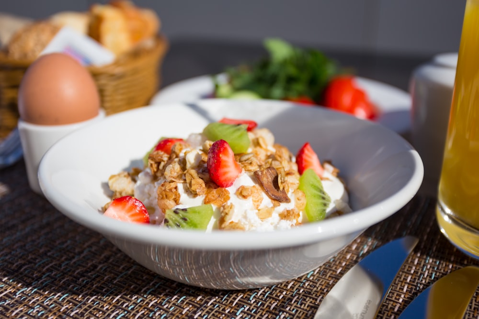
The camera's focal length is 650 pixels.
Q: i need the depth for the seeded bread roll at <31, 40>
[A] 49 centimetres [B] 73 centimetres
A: [A]
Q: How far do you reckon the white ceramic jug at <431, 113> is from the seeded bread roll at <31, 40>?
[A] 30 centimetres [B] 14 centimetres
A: [A]
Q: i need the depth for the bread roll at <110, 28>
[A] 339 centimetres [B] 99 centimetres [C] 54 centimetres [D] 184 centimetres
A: [C]
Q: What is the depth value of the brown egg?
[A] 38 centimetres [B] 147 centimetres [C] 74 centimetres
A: [A]
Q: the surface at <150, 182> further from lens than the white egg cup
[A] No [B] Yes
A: [A]
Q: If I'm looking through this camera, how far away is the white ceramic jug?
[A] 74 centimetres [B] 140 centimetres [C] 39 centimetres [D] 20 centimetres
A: [C]
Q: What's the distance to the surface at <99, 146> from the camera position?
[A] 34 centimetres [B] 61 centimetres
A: [A]
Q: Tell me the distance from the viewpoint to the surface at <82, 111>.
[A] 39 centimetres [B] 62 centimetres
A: [A]
